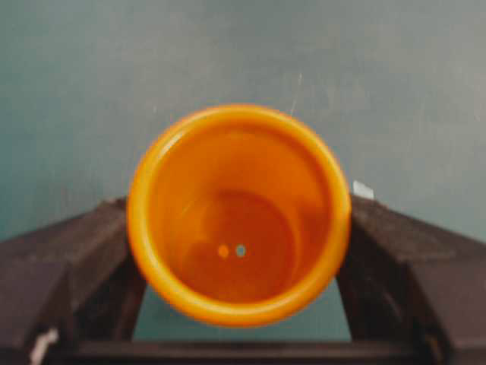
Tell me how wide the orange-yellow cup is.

5.5 cm.

